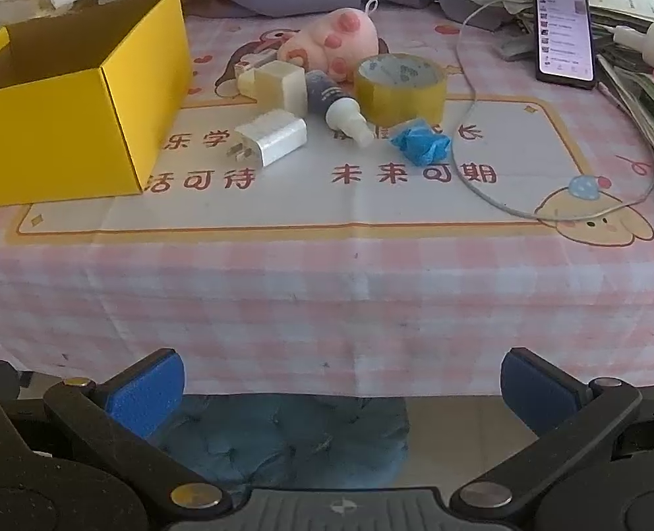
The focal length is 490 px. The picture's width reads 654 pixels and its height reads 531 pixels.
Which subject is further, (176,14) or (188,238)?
(176,14)

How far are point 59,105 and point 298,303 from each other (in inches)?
9.06

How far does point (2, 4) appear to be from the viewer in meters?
0.565

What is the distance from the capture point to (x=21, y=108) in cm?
31.1

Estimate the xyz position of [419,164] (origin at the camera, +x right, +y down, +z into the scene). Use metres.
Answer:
(0.074, -0.081, 0.386)

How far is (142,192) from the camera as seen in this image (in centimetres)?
38.5

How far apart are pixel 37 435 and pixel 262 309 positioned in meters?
0.275

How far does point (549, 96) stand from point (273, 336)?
0.378 meters

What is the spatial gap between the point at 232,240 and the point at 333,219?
7.4 cm

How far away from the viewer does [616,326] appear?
338mm

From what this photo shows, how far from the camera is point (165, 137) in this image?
439 mm

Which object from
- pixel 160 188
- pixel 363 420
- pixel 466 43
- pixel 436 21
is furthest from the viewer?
pixel 363 420

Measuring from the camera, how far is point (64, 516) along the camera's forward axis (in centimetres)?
4.9

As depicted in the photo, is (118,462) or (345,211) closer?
(118,462)

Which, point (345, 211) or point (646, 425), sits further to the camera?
point (345, 211)

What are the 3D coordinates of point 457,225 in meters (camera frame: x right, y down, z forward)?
(0.093, -0.028, 0.342)

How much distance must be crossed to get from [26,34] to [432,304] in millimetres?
537

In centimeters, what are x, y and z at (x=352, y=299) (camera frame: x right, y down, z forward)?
(1.7, 2.3, 33.5)

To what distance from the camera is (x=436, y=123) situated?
433 millimetres

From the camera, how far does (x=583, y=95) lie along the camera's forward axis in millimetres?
473

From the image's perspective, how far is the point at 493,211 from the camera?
1.150ft

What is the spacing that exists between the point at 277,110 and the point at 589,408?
0.384 m

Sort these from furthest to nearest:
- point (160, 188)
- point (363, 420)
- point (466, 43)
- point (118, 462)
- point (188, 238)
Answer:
point (363, 420) → point (466, 43) → point (160, 188) → point (188, 238) → point (118, 462)
